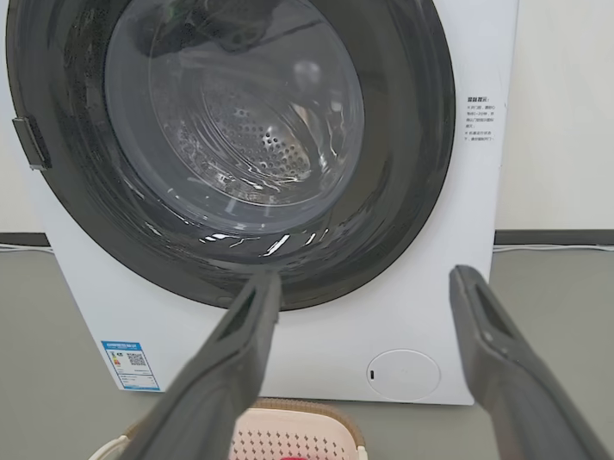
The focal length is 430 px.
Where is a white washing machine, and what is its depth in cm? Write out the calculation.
Pixel: (241, 50)
Opposite edges: (16, 151), (500, 151)
Size in pixels = 500 - 16 = 484 px
Real size ≈ 56.8 cm
Depth = focal length × real size / size in pixels = 430 × 56.8 / 484 = 50.5 cm
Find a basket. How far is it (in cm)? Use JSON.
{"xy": [287, 429], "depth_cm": 54.6}
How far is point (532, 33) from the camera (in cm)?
87.3
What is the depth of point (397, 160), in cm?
47.8
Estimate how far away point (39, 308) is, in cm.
105.6
